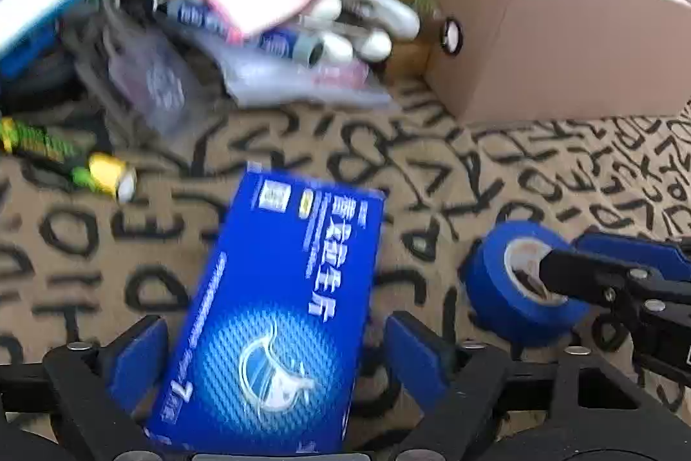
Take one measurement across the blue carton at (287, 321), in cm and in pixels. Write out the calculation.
True span ≈ 5.5 cm
Endpoints: (193, 302), (362, 337)
Span in pixels = √((362 - 193)² + (337 - 302)²) = 173 px
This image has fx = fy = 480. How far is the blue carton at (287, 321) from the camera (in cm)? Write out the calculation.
Depth = focal length × true span / span in pixels = 480 × 5.5 / 173 = 15.3 cm
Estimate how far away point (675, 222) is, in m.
0.247
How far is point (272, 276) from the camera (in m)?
0.159
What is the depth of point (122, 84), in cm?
21.8
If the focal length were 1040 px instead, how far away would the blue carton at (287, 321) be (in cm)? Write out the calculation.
Depth = focal length × true span / span in pixels = 1040 × 5.5 / 173 = 33.1 cm
